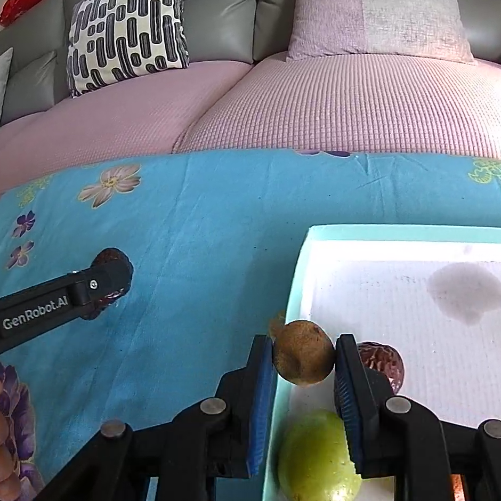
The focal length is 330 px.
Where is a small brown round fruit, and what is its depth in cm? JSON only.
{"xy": [303, 359], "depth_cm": 11.4}
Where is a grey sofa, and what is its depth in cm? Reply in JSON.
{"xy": [217, 1], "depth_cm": 68.6}
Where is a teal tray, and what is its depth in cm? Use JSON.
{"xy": [462, 234], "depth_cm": 20.9}
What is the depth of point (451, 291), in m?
0.206
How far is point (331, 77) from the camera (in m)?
0.480
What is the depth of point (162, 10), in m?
0.602
